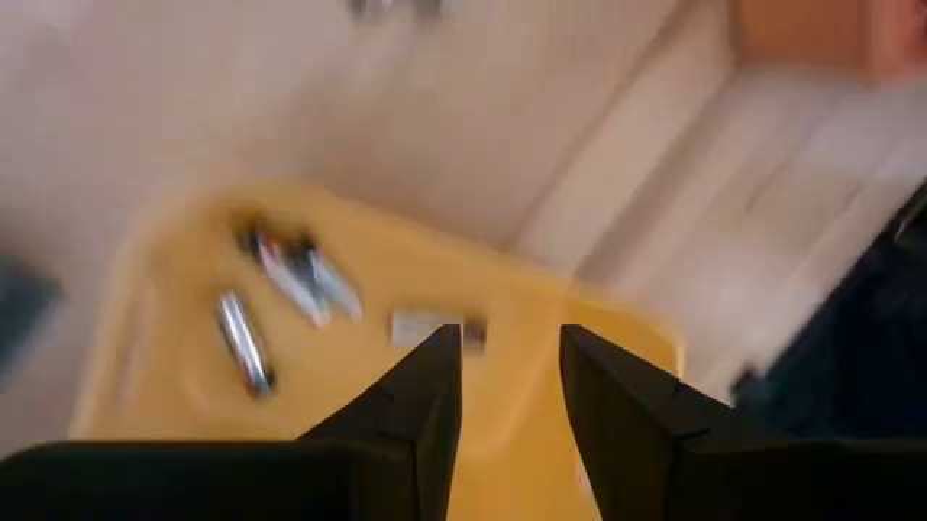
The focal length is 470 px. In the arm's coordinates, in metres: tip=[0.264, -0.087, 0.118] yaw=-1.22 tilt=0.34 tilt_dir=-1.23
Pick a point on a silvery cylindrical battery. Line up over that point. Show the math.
Silvery cylindrical battery: at (242, 340)
Going straight down, the gripper lands at: (399, 218)
Error right in the picture ≈ -0.076 m
Error up in the picture ≈ -0.052 m
Picture right, in the arm's axes = (cos(yaw), sin(yaw)) = (cos(-1.22), sin(-1.22)) = (0.344, -0.939)
Picture up, in the arm's axes = (-sin(yaw), cos(yaw)) = (0.939, 0.344)
Move = error right × picture right + error up × picture up = -0.076 × (0.344, -0.939) + (-0.052) × (0.939, 0.344) = (-0.075, 0.053) m
New position = tip + move = (0.264, -0.087) + (-0.075, 0.053) = (0.189, -0.034) m
Length of the move = √((-0.075)² + 0.053²) = 0.092 m
Lined up before moving (within 0.02 m)? 0.092 ≥ 0.02, so no
